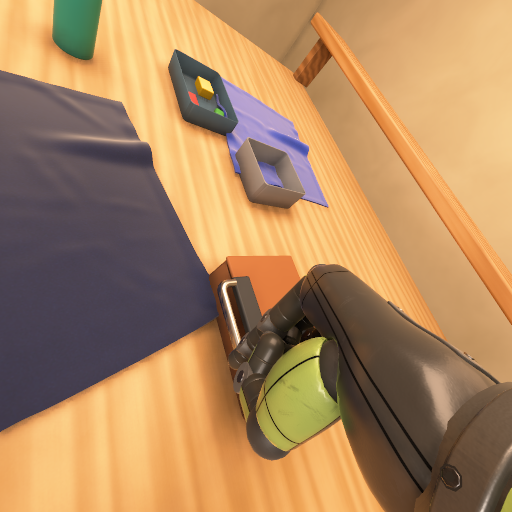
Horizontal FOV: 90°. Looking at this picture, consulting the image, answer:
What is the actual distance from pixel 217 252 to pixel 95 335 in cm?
20.6

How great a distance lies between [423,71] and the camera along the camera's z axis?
148.5 centimetres

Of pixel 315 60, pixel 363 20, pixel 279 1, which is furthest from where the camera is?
pixel 279 1

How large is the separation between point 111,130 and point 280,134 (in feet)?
1.649

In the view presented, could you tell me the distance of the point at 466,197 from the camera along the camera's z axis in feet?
4.407

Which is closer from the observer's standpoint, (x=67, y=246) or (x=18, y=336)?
(x=18, y=336)

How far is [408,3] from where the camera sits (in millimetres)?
1541

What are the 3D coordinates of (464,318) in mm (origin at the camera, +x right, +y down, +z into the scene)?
(1113, 333, 1353)

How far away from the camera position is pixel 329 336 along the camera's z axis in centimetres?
9.8

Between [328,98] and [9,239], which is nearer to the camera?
[9,239]

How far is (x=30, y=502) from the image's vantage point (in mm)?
191

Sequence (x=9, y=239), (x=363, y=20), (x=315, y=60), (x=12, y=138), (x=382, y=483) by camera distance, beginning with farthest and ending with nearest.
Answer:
1. (x=363, y=20)
2. (x=315, y=60)
3. (x=12, y=138)
4. (x=9, y=239)
5. (x=382, y=483)

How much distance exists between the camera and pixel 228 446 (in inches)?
11.44

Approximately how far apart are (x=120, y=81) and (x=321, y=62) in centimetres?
107.1

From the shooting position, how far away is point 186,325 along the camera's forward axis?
1.058ft

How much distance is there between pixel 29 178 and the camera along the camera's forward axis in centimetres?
29.4

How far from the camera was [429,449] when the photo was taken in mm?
56

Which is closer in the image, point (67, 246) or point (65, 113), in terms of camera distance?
point (67, 246)

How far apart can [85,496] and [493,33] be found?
6.999 ft

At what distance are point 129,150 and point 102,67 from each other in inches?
8.40

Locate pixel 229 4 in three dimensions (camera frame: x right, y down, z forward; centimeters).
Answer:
(-19.2, -181.8, 183.3)

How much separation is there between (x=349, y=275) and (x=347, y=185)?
929mm

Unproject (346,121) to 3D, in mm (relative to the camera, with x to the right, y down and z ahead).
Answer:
(659, -980, 1848)
